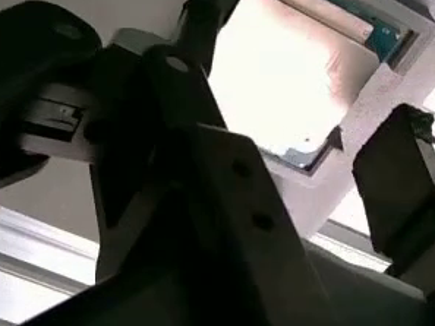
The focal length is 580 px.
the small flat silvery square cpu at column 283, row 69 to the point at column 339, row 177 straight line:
55 millimetres
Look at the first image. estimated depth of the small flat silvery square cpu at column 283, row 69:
158 millimetres
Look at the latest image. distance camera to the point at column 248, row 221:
78 millimetres
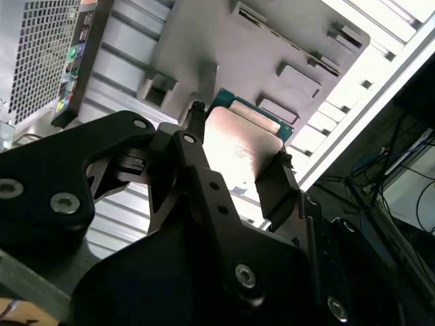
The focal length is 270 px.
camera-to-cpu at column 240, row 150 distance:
144 millimetres
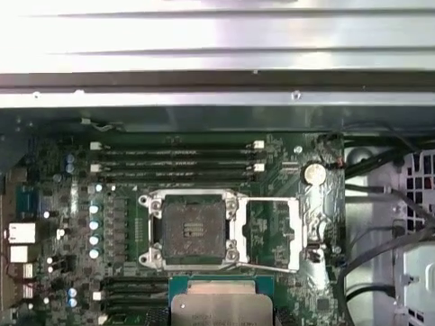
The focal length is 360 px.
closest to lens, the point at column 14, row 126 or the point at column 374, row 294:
The point at column 14, row 126
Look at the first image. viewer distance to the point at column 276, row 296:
69 millimetres
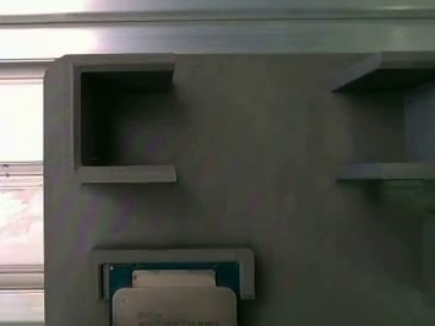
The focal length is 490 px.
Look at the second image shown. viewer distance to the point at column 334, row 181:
1352 millimetres
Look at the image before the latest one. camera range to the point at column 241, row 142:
339 millimetres
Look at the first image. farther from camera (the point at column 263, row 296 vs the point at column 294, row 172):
The point at column 294, row 172
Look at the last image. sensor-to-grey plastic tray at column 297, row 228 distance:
187 millimetres
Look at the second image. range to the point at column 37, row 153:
72 millimetres
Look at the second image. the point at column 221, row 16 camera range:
305 millimetres
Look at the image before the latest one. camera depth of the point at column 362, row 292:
342 millimetres
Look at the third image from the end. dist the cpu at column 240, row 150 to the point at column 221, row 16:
226 millimetres
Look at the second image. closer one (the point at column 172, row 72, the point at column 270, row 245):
The point at column 270, row 245
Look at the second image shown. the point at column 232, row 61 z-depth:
331 millimetres
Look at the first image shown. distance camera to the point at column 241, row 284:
70 millimetres
